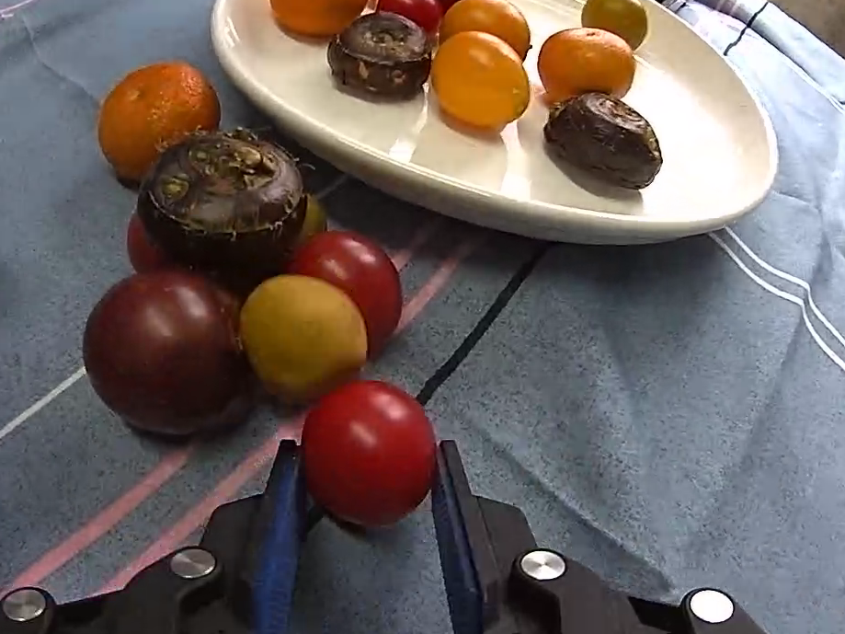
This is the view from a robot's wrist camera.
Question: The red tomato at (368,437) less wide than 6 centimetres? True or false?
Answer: true

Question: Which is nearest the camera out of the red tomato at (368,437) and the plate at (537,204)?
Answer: the red tomato

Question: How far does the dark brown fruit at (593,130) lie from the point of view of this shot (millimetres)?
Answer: ~182 millimetres

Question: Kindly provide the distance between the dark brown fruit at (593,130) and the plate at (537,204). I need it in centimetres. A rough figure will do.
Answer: ~6 centimetres

